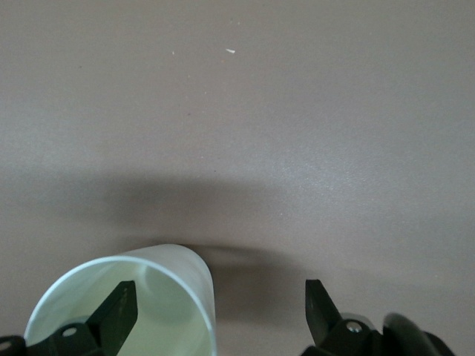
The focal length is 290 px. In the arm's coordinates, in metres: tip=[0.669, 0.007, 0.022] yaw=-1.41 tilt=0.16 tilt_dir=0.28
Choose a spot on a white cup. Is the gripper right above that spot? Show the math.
White cup: at (175, 322)
Where the gripper would land: (220, 283)
Offset right in the picture ≈ -0.033 m
Offset up in the picture ≈ -0.034 m
Picture right, in the arm's axes = (cos(yaw), sin(yaw)) = (cos(-1.41), sin(-1.41)) = (0.160, -0.987)
Picture up, in the arm's axes = (-sin(yaw), cos(yaw)) = (0.987, 0.160)
Move = offset right × picture right + offset up × picture up = -0.033 × (0.160, -0.987) + (-0.034) × (0.987, 0.160) = (-0.039, 0.027) m
Target = tip + move = (0.669, 0.007) + (-0.039, 0.027) = (0.630, 0.034) m
Distance to move = √((-0.039)² + 0.027²) = 0.047 m
Lined up (within 0.02 m)? 0.047 ≥ 0.02, so no
